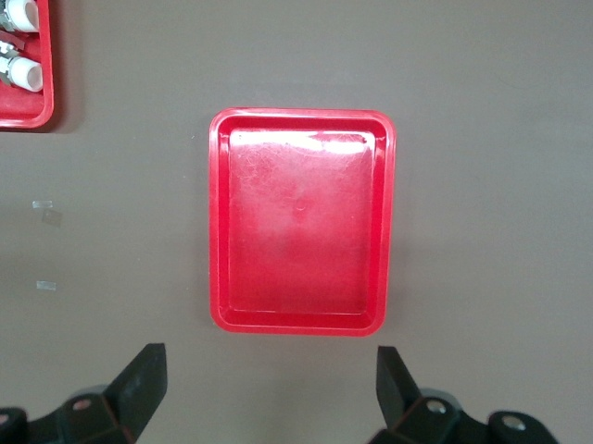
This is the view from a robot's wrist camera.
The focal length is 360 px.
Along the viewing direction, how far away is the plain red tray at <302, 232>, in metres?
0.549 metres
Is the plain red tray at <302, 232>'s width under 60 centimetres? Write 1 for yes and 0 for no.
1
